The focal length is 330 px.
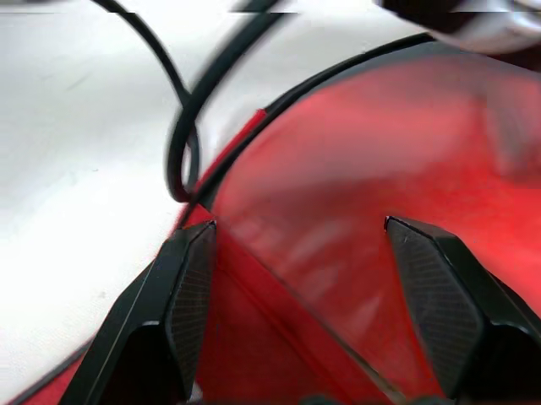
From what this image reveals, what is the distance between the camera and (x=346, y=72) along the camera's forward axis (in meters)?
0.143

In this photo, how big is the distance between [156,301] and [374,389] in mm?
61

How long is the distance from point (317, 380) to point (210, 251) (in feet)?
0.139

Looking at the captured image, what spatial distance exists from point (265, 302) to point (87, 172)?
0.113 metres

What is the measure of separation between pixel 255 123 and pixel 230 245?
0.181ft

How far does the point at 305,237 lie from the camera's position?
104 mm

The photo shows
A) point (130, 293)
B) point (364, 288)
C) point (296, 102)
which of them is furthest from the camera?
point (296, 102)

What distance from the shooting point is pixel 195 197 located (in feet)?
0.388

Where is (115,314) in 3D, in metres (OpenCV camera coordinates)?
(-0.028, 0.021, 0.062)

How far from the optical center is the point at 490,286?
0.064 metres

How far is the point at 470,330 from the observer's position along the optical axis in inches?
2.41

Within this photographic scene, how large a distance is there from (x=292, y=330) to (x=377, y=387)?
0.026m

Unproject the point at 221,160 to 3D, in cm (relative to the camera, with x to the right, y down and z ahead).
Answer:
(-1.6, -1.6, 12.4)

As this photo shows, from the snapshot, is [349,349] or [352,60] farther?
[352,60]

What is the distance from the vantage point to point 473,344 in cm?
6.1

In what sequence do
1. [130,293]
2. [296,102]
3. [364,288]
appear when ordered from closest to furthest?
[130,293], [364,288], [296,102]

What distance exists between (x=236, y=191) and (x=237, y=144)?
2.2cm

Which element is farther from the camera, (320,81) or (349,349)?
(320,81)

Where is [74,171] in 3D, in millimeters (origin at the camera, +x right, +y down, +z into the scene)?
(-92, -15, 158)

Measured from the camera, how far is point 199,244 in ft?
0.263

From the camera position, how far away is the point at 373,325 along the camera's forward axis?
3.55 inches

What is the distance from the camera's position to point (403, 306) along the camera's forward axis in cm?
9.1
